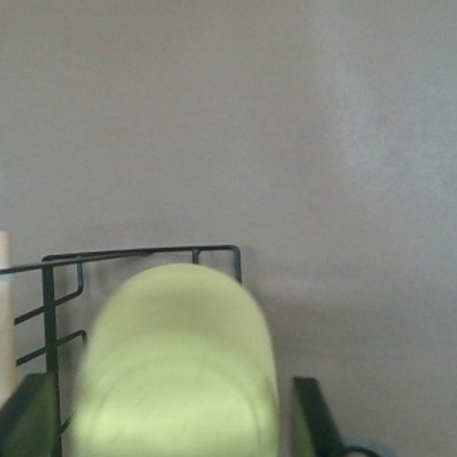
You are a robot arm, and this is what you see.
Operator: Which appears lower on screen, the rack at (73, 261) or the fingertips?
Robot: In the photo, the fingertips appear lower than the rack at (73, 261).
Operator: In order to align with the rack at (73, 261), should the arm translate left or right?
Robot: Left, as far as I can tell.
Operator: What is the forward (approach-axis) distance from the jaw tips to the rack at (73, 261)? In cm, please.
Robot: That'd be 19.4 centimetres.
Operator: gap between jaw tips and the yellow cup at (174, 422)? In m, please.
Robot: It's 0.027 metres.
